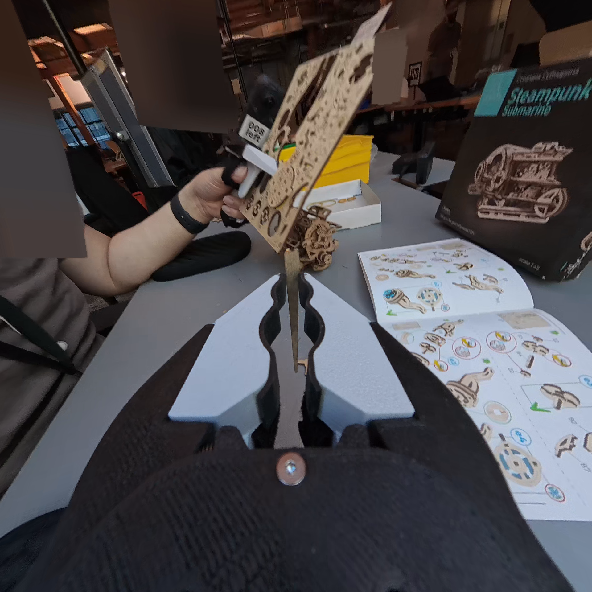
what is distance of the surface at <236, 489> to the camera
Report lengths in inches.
About 1.9 in.
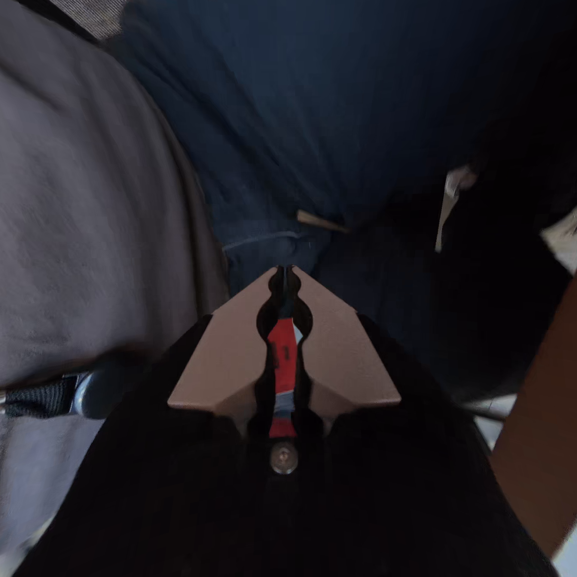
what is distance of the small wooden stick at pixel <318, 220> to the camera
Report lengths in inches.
About 8.9 in.
